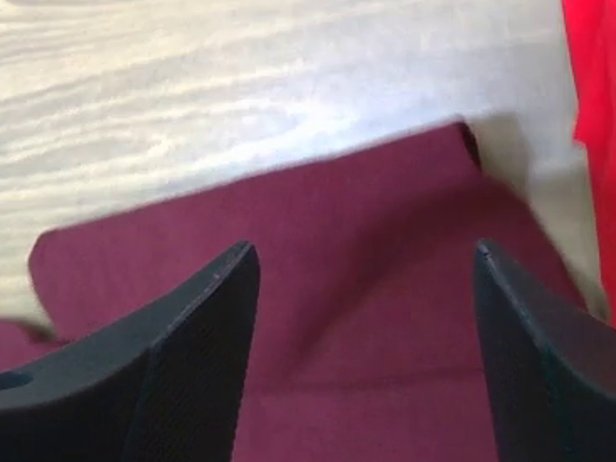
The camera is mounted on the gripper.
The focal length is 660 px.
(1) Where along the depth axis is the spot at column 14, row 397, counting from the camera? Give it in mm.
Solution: 72 millimeters.
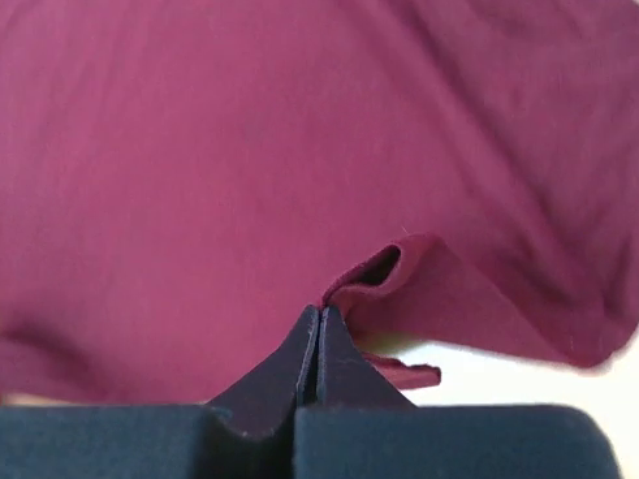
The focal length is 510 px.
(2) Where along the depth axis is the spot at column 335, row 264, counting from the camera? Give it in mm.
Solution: 331 millimeters.
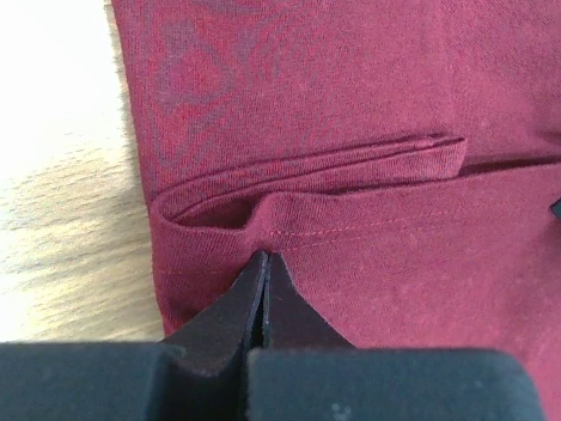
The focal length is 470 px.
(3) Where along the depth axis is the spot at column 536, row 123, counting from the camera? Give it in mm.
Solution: 178 millimeters.
